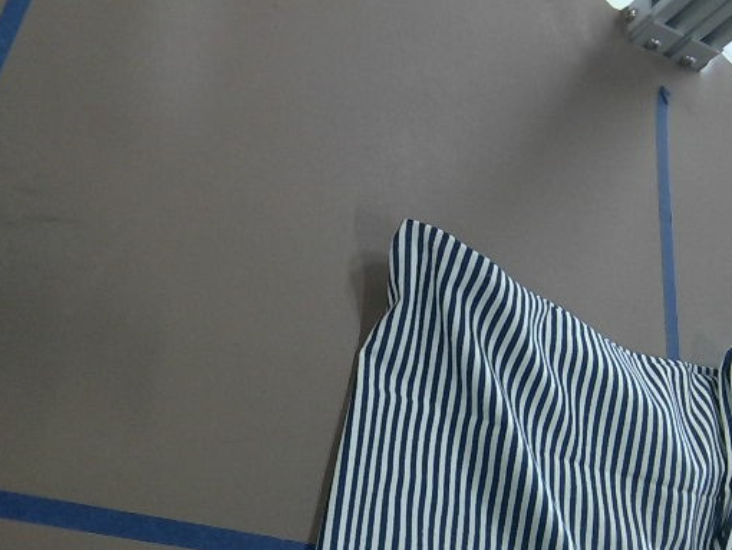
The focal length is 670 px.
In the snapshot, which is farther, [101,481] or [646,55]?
[646,55]

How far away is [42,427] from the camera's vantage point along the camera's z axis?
0.261m

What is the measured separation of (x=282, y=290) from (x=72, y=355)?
9.9 cm

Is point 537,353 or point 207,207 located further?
point 537,353

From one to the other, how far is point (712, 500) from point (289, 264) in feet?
0.877

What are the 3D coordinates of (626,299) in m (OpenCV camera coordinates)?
(0.157, 0.015, 0.409)

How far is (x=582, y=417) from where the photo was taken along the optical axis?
14.20 inches

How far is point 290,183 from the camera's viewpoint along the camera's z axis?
0.347 meters

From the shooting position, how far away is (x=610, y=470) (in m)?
0.360

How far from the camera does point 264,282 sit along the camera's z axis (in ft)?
1.056

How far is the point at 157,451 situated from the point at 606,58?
39.7 centimetres

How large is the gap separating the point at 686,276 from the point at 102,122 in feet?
1.174

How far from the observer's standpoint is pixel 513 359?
350 millimetres

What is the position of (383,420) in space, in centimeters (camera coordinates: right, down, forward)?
(0.9, 6.9, 31.7)

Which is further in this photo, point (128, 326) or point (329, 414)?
point (329, 414)

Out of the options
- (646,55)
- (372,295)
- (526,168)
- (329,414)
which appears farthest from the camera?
(646,55)

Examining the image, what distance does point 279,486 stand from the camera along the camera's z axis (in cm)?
28.9

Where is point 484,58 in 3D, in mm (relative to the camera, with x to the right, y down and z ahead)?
(75, -138, 434)

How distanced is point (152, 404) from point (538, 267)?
0.229m

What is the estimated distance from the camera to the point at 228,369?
299mm

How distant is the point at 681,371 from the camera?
1.335 ft

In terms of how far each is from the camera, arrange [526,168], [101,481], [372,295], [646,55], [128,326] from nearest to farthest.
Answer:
1. [101,481]
2. [128,326]
3. [372,295]
4. [526,168]
5. [646,55]

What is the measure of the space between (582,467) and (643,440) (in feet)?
0.123
